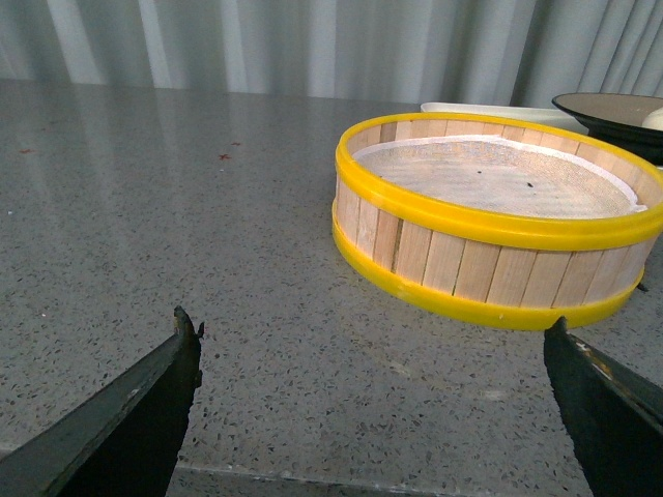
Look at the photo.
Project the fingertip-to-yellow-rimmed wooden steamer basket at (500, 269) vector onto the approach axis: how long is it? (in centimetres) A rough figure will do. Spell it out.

Ten centimetres

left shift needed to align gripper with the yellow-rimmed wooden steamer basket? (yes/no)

No

